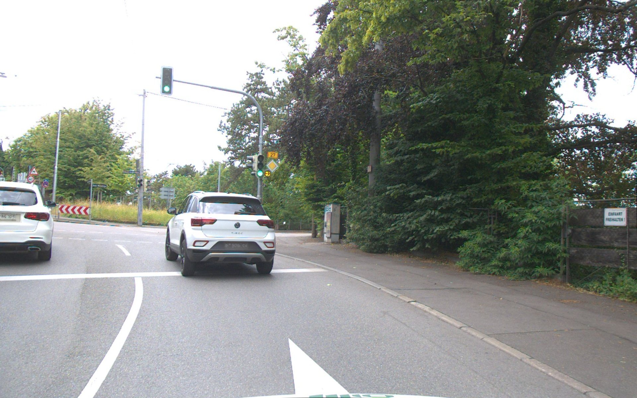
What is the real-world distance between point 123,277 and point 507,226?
799cm

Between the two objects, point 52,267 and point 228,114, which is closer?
point 52,267

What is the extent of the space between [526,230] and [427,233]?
3.22m

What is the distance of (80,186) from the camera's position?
5435 cm

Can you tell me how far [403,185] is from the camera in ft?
44.5

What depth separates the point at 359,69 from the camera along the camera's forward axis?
13702 millimetres

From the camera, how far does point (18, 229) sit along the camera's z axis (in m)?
10.3

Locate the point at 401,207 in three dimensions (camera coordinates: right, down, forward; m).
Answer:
(2.15, 0.30, 14.72)

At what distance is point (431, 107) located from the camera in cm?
1317

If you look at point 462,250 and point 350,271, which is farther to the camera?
point 462,250

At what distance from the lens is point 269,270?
1036cm

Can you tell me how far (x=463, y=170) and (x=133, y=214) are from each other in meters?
31.1

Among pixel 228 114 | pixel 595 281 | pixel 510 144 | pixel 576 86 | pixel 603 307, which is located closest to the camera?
pixel 603 307

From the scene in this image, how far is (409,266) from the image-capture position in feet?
40.8

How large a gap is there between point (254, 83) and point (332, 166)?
42334mm

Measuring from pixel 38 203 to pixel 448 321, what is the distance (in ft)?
27.7

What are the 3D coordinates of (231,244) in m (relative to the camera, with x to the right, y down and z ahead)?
(-1.61, 0.81, 9.37)

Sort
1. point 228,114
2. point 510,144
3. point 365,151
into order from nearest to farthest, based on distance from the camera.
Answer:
point 510,144, point 365,151, point 228,114

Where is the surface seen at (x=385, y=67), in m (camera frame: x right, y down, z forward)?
(1.55, -3.10, 13.57)

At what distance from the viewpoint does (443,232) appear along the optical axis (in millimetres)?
12618

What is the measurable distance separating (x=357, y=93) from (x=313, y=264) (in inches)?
164

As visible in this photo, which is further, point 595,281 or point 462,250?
point 462,250

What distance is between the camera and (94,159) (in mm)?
45981
